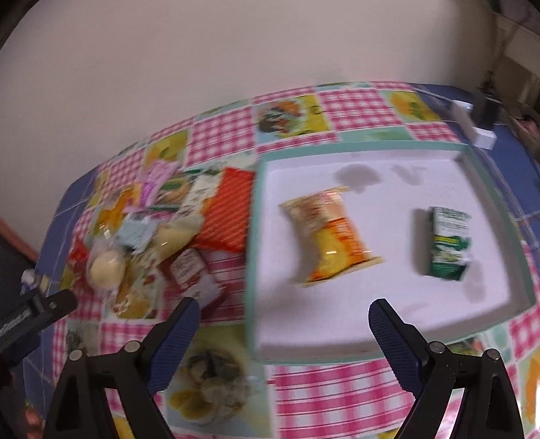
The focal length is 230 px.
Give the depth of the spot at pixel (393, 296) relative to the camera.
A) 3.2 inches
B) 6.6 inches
B)
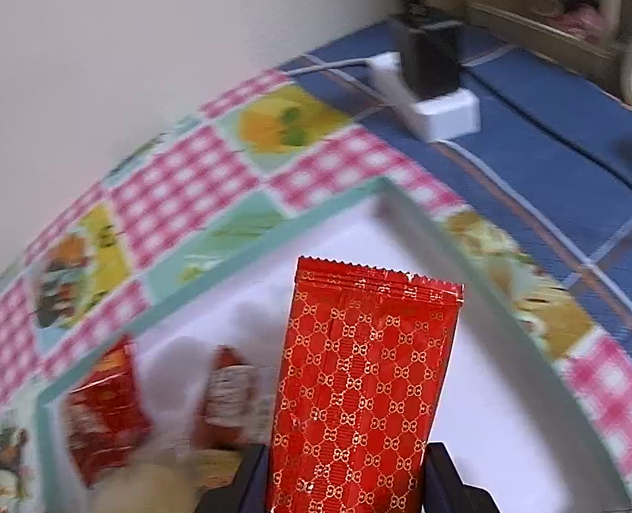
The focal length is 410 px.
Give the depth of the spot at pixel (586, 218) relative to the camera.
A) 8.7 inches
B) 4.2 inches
A)
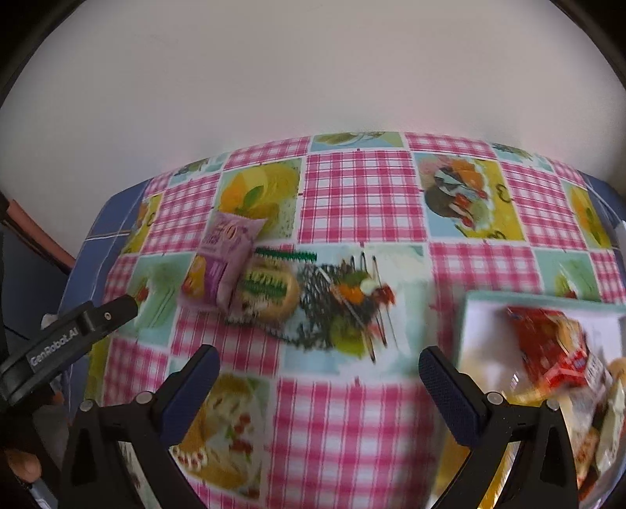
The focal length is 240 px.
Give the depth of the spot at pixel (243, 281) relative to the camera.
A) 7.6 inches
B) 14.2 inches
A)
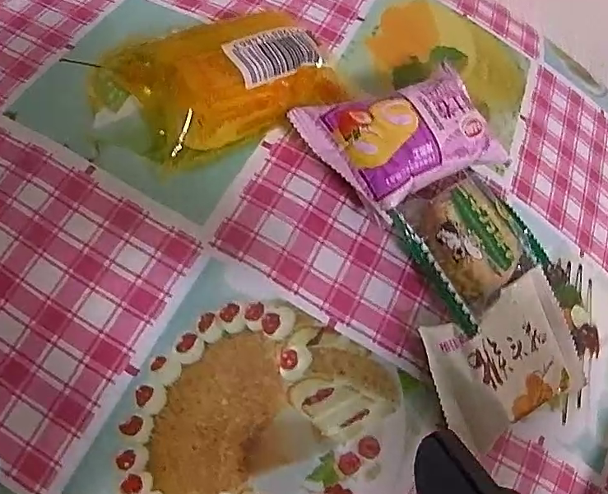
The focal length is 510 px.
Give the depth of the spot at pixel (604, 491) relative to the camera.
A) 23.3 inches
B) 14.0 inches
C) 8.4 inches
C)
